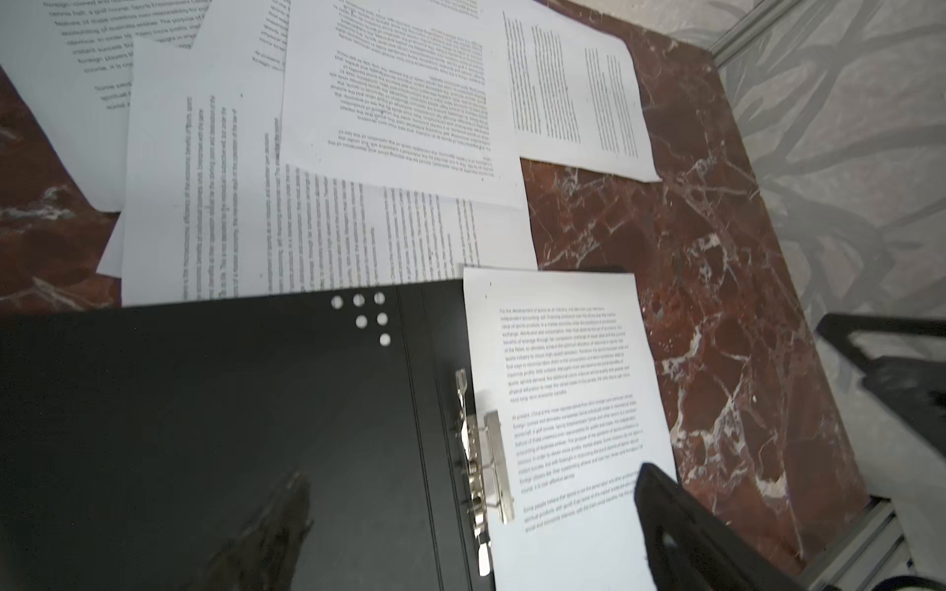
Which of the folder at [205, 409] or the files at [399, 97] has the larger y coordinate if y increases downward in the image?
the folder
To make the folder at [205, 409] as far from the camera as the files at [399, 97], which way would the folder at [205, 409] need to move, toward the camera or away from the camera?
away from the camera
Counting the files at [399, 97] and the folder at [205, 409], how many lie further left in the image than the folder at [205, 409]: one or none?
none
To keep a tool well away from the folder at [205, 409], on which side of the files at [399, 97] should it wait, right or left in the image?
right
